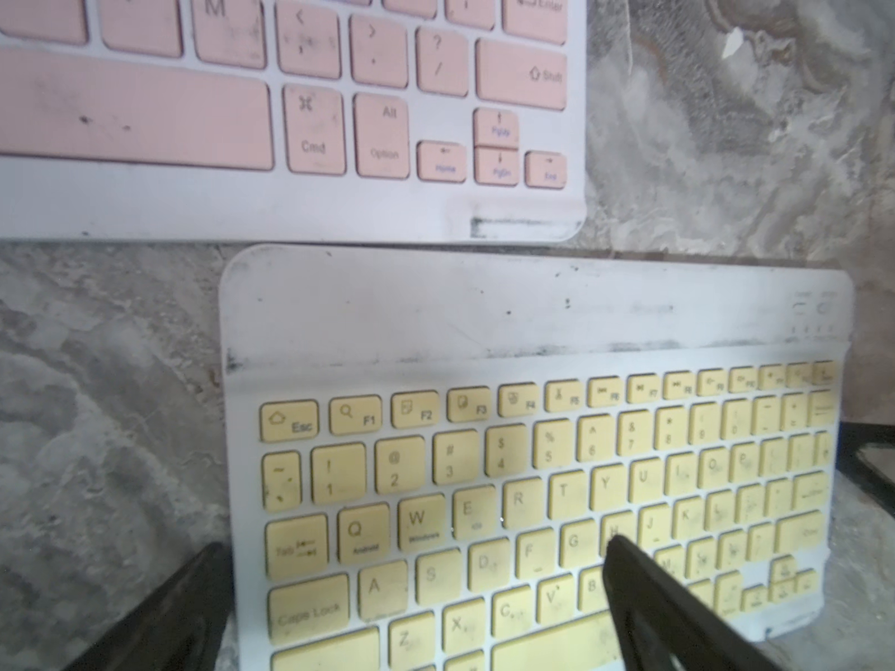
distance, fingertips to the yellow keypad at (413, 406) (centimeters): 3.5
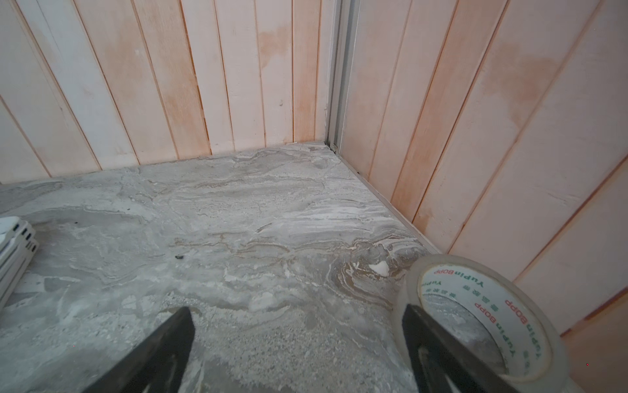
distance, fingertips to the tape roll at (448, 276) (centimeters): 18.1
